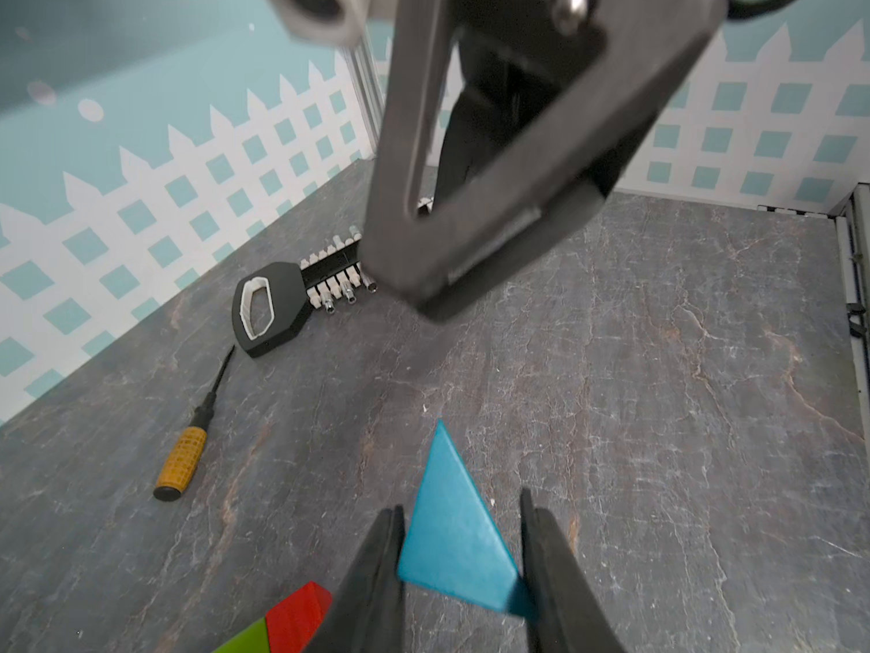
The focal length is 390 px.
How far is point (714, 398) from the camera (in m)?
0.302
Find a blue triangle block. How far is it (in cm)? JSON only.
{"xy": [454, 559], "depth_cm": 8.1}
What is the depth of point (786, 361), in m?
0.314
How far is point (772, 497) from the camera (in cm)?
25.1
